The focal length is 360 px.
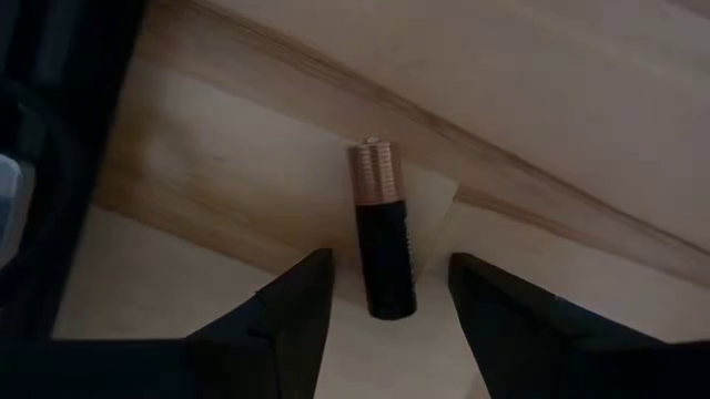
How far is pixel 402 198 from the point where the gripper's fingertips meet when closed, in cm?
2.2

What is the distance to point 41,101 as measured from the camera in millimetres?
86

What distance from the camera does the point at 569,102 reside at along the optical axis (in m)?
0.098

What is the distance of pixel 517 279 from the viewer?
0.271ft

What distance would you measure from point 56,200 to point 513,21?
0.424 feet

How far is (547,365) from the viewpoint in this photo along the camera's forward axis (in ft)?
0.202

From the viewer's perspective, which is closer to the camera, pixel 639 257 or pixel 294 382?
pixel 294 382

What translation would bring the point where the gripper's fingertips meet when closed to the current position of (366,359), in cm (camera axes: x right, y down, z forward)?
(-0.7, 3.0, 0.2)

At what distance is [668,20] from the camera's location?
9.4 cm

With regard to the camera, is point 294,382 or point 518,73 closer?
point 294,382

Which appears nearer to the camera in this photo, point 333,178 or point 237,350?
point 237,350

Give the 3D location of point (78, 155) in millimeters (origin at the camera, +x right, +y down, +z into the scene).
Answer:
(-72, -12, 91)

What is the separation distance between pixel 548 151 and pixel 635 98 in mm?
27

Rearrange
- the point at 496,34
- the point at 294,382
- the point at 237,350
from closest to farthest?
the point at 237,350
the point at 294,382
the point at 496,34

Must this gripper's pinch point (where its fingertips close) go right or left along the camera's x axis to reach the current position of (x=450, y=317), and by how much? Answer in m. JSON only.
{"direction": "right", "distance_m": 0.018}

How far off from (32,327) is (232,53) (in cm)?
9.7

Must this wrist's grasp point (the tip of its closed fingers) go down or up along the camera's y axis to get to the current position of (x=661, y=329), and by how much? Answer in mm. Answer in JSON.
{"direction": "down", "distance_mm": 19}

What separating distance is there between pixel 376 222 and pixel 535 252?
1.88 inches

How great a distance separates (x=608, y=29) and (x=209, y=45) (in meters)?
0.108

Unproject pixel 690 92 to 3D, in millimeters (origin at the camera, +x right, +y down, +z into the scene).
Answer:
(90, -30, 96)

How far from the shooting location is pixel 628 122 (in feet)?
0.321

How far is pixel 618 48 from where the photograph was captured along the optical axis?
9.5 centimetres

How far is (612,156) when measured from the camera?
0.099 m

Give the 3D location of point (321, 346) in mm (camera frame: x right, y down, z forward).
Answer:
(-9, 36, 89)

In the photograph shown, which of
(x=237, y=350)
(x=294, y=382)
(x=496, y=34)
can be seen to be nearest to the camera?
(x=237, y=350)

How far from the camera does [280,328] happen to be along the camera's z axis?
6.1cm

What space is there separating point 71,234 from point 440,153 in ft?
0.345
